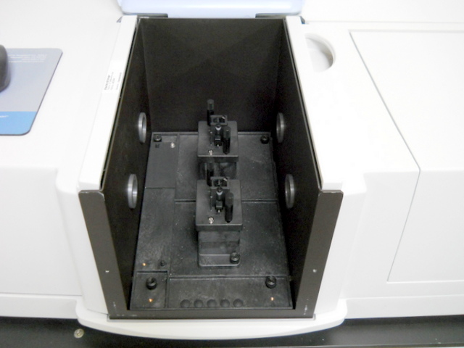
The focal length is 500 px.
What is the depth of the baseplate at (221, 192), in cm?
65.1
